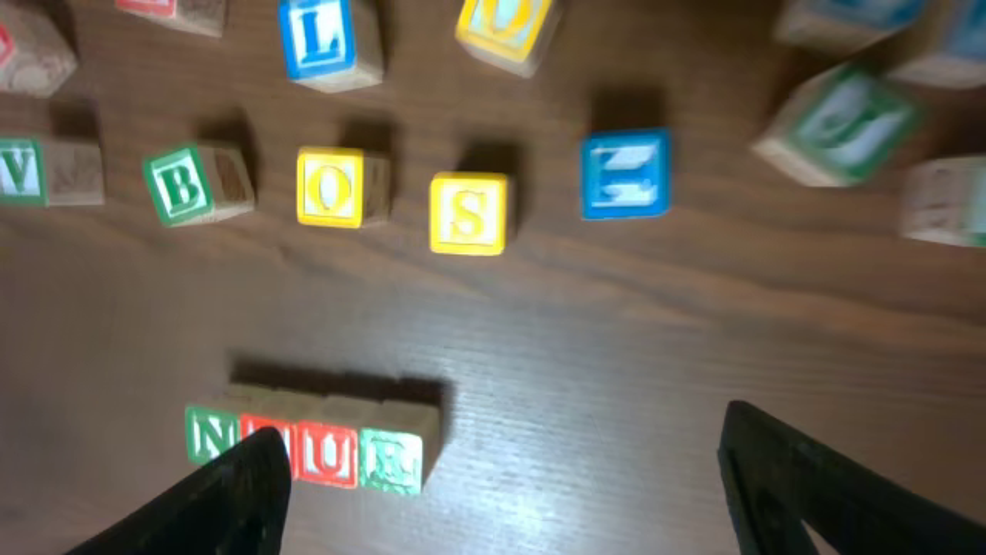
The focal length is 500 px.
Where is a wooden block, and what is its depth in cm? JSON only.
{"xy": [196, 178], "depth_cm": 21.9}
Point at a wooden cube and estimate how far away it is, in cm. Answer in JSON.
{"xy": [344, 176], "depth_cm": 20.6}
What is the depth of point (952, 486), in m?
0.21
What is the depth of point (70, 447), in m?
0.30
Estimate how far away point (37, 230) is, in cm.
27.7
